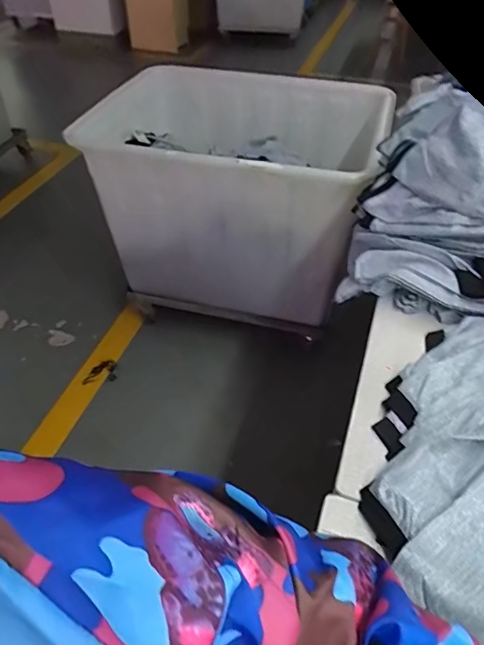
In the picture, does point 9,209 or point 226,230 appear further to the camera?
point 9,209

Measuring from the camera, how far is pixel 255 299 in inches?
64.32

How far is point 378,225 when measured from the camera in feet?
2.808

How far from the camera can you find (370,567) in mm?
276

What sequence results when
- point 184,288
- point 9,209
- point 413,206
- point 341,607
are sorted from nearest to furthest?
point 341,607
point 413,206
point 184,288
point 9,209

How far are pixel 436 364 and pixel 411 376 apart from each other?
3.6cm

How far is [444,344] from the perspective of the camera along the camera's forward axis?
63.8 centimetres

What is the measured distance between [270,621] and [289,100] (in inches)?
72.85

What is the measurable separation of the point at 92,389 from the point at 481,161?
1388 millimetres

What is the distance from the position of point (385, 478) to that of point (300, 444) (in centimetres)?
108.0

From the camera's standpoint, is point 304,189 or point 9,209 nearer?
point 304,189

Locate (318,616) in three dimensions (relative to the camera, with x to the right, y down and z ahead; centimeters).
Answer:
(3.6, 14.0, 22.4)

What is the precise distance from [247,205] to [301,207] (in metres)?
0.153

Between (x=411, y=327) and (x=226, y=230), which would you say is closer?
(x=411, y=327)

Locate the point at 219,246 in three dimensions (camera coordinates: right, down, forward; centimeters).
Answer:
(-7.1, -24.4, 150.4)

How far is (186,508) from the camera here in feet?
0.682

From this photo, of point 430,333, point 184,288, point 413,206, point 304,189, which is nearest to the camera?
point 430,333

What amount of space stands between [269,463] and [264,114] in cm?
133.0

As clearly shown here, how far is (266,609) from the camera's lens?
0.646 feet

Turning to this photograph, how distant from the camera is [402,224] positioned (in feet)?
2.714

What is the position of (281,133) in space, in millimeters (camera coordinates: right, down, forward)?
(161, -771, 1910)

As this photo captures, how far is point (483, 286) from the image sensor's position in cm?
70.7

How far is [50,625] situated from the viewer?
0.106 metres
